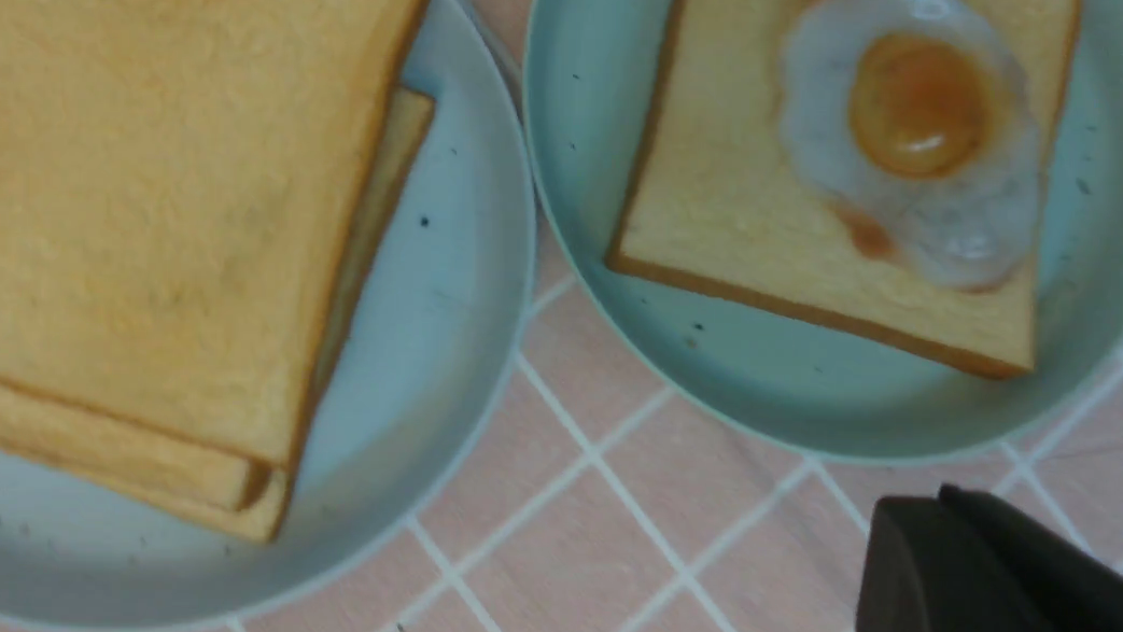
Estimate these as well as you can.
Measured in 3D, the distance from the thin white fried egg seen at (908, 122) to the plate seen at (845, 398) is 8 centimeters.
